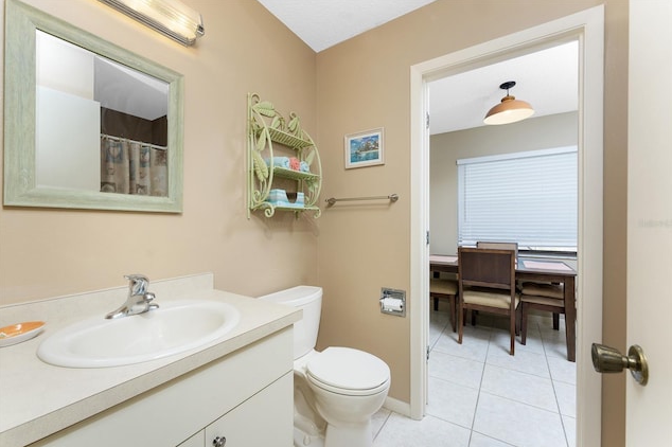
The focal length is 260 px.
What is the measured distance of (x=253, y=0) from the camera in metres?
1.50

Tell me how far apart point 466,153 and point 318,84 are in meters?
2.59

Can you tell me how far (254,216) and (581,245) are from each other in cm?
162

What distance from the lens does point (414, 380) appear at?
1569mm

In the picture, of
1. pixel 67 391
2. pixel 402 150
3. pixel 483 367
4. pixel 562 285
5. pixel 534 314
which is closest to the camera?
pixel 67 391

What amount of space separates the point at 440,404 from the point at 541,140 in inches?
129

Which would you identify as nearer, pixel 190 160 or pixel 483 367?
pixel 190 160

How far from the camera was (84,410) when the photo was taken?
0.48 meters

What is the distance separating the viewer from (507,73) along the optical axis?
2.29 m

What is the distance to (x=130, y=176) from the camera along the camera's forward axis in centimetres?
102

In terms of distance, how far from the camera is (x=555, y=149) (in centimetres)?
316

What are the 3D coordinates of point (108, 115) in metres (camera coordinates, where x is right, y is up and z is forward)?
(-0.83, 0.39, 0.96)

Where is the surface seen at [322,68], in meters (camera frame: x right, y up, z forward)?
(-0.10, 1.16, 1.96)

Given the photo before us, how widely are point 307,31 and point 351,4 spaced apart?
0.36m

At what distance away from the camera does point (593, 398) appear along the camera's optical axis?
1130 millimetres

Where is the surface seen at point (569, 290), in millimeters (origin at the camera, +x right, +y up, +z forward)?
(2045, -590, 2285)

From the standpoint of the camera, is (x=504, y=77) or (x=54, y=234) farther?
(x=504, y=77)

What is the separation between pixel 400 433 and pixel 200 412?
1268 millimetres

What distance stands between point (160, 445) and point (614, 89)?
6.39 feet

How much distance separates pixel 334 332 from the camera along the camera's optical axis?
74.3 inches

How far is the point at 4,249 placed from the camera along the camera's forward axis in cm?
76

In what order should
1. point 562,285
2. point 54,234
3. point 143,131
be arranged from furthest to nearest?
point 562,285, point 143,131, point 54,234

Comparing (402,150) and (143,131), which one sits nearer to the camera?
(143,131)
